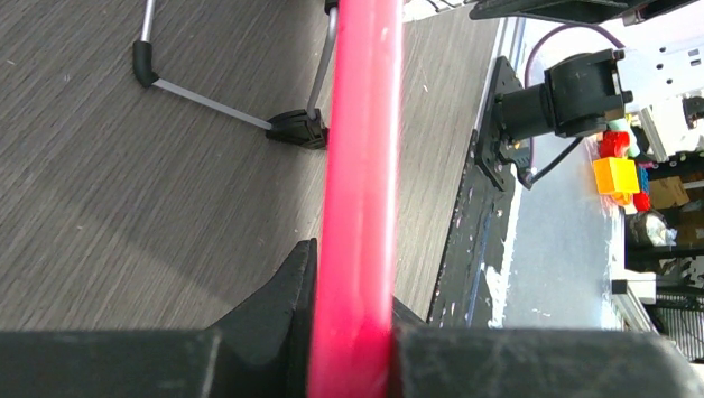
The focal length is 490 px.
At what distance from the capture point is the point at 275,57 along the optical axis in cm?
35.5

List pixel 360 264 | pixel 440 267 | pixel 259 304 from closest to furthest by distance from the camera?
pixel 360 264 → pixel 259 304 → pixel 440 267

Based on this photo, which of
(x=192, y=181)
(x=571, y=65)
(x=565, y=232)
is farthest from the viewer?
(x=565, y=232)

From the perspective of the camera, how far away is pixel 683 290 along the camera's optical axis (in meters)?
3.455

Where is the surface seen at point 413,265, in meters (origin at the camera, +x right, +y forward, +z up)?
(0.055, 0.448, -0.061)

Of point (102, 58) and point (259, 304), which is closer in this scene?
point (259, 304)

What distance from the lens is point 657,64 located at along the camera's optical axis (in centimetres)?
51.2

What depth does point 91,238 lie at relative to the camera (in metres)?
0.238

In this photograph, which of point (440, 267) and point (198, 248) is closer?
point (198, 248)

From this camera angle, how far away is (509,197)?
0.629 metres

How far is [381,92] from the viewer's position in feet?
0.234

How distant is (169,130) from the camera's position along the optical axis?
280 millimetres

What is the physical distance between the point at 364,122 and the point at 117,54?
0.801 ft

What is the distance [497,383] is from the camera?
0.032 m

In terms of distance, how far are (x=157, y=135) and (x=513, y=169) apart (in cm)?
49.8

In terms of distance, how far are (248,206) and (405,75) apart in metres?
0.252

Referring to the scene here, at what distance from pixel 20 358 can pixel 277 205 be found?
303mm

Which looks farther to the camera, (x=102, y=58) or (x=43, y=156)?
(x=102, y=58)

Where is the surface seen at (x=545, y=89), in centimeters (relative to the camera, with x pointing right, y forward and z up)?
(23.2, 58.9, 13.2)

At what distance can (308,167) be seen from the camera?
363 mm

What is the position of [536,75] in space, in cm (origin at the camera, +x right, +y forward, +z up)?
(30.3, 80.7, 20.3)

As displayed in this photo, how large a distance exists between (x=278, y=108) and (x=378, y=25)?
284 mm
